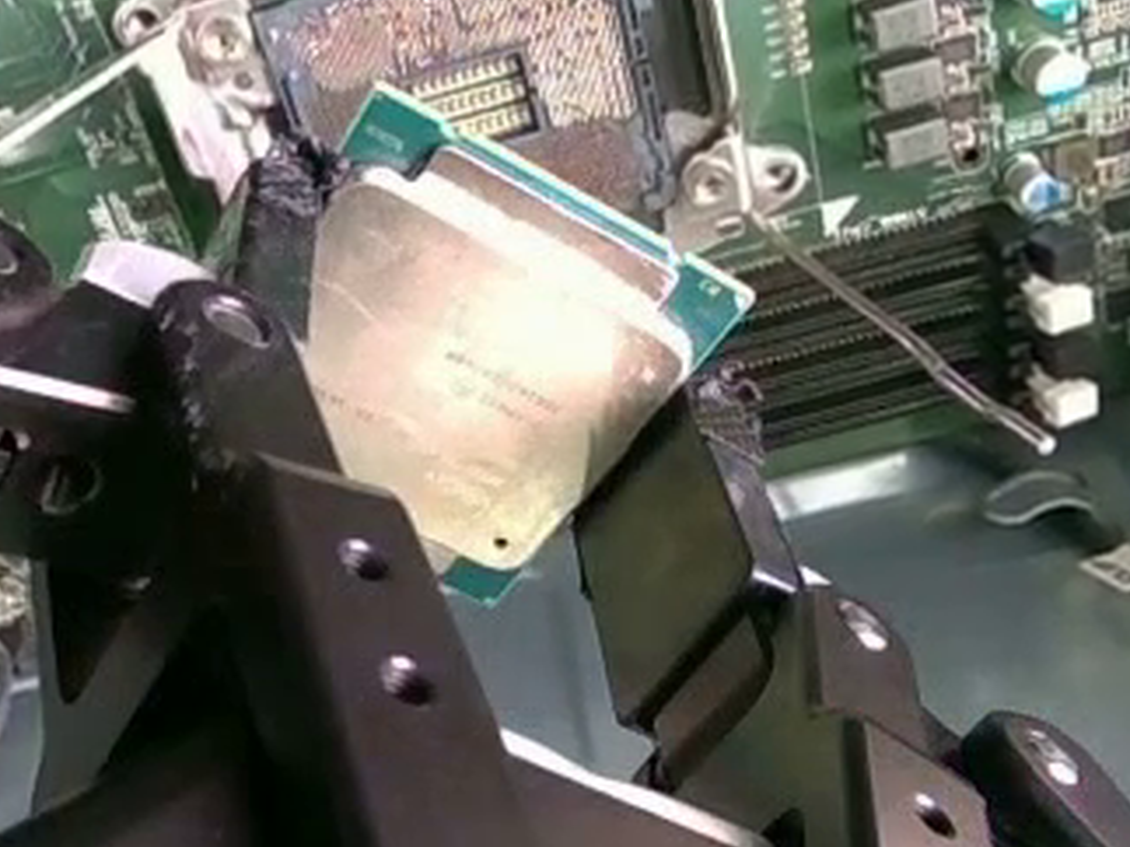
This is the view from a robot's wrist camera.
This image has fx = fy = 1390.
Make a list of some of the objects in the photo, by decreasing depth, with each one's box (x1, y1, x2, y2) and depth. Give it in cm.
- silver capacitor: [1001, 154, 1071, 217], 22.9 cm
- silver capacitor: [1011, 38, 1092, 102], 21.8 cm

